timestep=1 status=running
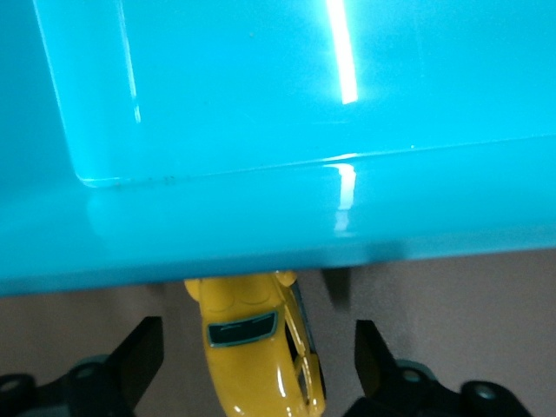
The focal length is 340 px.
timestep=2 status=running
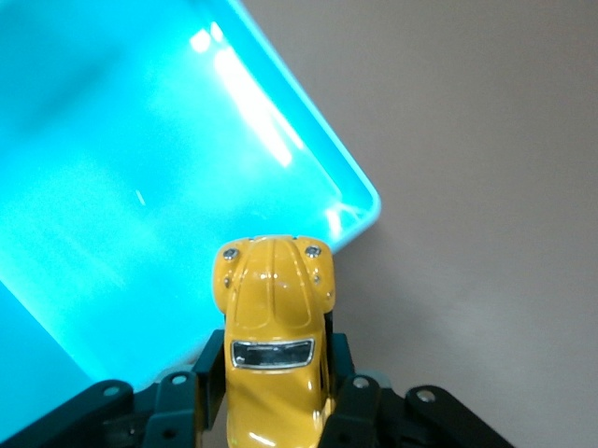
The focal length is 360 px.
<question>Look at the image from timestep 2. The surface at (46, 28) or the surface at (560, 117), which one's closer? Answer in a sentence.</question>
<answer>Of the two, the surface at (560, 117) and the surface at (46, 28), the one nearest the camera is the surface at (46, 28).</answer>
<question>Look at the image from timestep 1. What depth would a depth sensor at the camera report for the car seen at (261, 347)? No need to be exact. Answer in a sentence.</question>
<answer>The car seen at (261, 347) appears at a camera distance of 14 centimetres.</answer>
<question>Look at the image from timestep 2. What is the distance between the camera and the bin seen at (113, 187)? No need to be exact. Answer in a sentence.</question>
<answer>The distance between the lens and the bin seen at (113, 187) is 33 centimetres.</answer>
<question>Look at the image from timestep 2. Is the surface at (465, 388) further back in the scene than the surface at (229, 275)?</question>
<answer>Yes.</answer>
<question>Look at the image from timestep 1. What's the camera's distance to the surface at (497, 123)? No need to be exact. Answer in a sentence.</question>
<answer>The distance from the camera to the surface at (497, 123) is 14 centimetres.</answer>
